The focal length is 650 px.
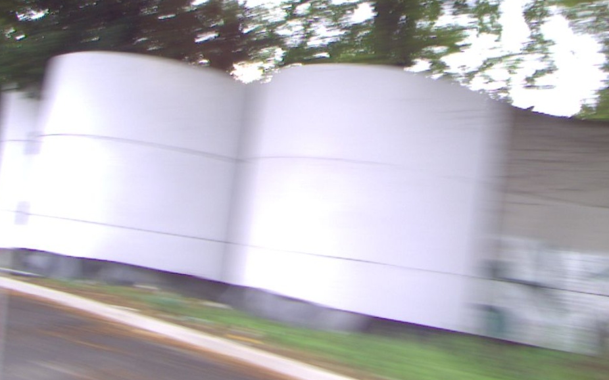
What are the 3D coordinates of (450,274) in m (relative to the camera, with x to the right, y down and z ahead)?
(2.39, 1.32, 10.30)

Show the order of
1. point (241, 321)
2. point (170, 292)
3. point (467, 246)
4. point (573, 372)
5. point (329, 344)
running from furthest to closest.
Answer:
point (170, 292) → point (467, 246) → point (241, 321) → point (329, 344) → point (573, 372)

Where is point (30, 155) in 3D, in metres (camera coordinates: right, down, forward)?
(-5.87, -0.67, 15.23)

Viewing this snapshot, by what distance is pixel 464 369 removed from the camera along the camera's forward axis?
7592 millimetres

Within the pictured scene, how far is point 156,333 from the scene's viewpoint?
8701 mm

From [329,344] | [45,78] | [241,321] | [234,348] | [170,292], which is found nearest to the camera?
[234,348]

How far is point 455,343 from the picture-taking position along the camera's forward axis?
27.5 feet

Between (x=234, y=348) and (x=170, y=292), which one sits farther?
(x=170, y=292)

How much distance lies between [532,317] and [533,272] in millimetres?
767

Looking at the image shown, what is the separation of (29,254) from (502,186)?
28.3ft

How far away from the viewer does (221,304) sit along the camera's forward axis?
11.6 meters

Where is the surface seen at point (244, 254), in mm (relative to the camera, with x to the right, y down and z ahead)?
(-1027, 1121, 11753)

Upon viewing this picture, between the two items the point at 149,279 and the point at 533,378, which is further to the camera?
the point at 149,279

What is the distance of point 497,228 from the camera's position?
1076 centimetres

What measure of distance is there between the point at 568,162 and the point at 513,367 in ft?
16.9

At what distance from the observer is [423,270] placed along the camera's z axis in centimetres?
1020

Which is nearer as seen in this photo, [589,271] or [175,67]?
[589,271]

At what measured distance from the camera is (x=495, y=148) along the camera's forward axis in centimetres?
1075

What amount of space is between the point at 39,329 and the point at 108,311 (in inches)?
61.5

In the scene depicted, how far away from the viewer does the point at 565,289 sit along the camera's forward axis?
10.9 m

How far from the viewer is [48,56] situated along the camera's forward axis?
13755mm

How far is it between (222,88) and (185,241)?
2847 millimetres

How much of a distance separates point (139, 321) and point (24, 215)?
23.2 ft
